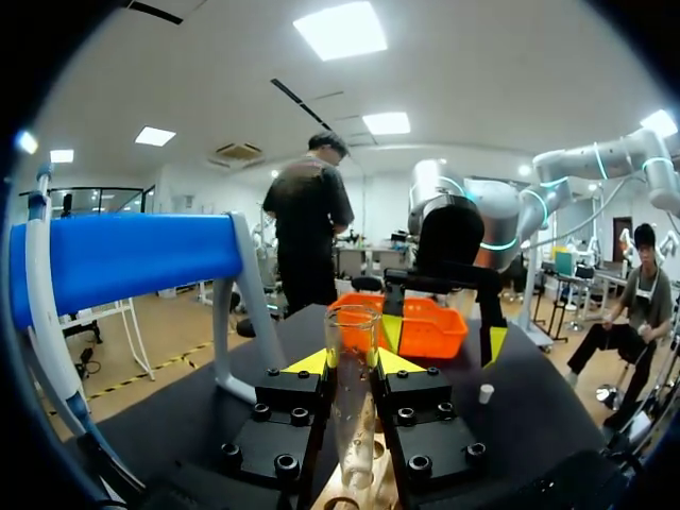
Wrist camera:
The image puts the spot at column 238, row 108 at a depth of 205 cm.
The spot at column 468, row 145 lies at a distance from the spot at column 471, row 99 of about 139 cm.
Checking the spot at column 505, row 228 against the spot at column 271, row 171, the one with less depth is the spot at column 505, row 228.
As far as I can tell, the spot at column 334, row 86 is 187 cm from the camera.
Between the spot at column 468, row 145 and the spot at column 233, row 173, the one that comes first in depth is the spot at column 468, row 145.
